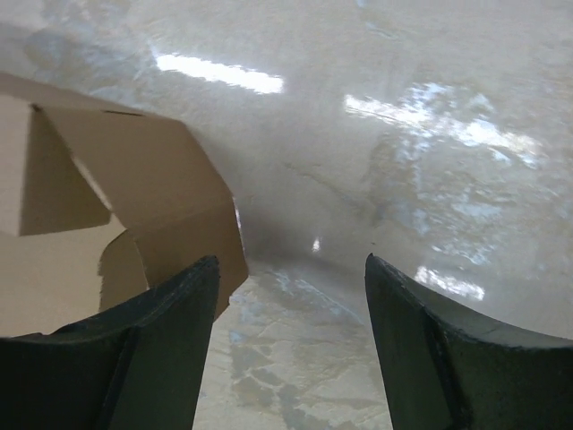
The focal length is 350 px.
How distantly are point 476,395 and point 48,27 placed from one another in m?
0.276

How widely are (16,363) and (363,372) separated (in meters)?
0.193

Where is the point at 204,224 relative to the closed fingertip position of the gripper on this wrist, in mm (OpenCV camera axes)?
(-42, -16, 22)

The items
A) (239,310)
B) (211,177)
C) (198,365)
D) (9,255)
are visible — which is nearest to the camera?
(198,365)

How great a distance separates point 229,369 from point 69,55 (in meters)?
0.219

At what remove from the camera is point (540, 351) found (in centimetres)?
4.4

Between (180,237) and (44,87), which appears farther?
(44,87)

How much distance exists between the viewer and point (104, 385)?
0.061 metres

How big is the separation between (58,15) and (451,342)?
26.4 centimetres

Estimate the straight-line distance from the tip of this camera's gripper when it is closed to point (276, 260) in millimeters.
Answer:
58

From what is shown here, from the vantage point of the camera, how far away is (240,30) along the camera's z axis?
18.6 centimetres

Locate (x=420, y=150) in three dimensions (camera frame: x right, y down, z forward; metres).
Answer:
(0.064, -0.035, 0.177)

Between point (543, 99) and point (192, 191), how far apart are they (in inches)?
6.71

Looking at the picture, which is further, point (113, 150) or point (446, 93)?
point (446, 93)

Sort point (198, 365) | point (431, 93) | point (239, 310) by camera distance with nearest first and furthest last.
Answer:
point (198, 365), point (431, 93), point (239, 310)

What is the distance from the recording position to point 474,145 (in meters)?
0.171

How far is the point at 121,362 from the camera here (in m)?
0.067

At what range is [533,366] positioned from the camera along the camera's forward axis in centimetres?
4.7

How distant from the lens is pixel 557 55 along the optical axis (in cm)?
15.6

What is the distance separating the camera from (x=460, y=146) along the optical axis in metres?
0.172

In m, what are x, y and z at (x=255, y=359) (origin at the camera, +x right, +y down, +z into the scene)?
(-0.024, 0.088, 0.222)

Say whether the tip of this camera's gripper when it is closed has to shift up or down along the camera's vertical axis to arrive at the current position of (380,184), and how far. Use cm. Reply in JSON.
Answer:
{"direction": "up", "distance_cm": 3.6}

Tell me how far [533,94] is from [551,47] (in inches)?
0.80

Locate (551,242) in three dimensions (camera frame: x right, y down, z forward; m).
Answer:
(0.127, 0.011, 0.171)

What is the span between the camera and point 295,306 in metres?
0.209

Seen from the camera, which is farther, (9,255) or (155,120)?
(9,255)

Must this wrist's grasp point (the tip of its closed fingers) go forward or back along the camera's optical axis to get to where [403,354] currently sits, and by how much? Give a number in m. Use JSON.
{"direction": "back", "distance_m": 0.053}
